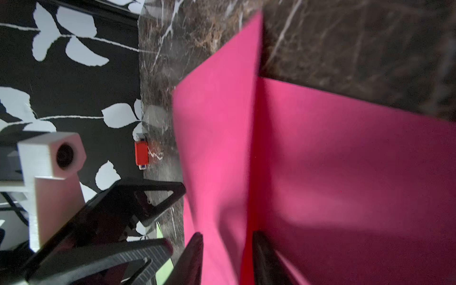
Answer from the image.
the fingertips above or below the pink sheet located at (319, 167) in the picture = below
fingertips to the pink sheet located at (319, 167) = right 1 in, then up 2 in, then back 0 in
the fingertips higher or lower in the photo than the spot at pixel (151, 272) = higher
